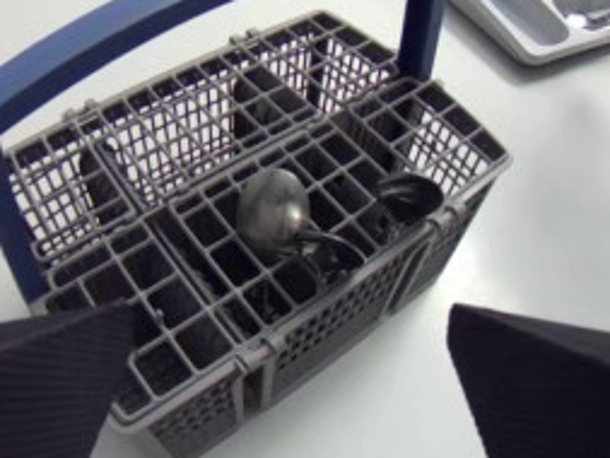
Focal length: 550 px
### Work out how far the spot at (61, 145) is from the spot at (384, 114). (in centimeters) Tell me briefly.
The distance is about 16.0 centimetres.

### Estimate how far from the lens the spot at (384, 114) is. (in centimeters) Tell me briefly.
About 26.4 centimetres.

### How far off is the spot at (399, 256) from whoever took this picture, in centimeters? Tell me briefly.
Looks like 23.5 centimetres.

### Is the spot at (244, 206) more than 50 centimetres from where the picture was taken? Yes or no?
No.

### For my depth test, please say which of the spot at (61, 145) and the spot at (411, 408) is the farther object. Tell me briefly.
That would be the spot at (411, 408).

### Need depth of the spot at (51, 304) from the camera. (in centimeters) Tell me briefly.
19.6 centimetres from the camera.

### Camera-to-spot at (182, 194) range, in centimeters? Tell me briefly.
22.6 centimetres.

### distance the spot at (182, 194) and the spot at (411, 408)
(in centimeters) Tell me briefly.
Close to 18.2 centimetres.

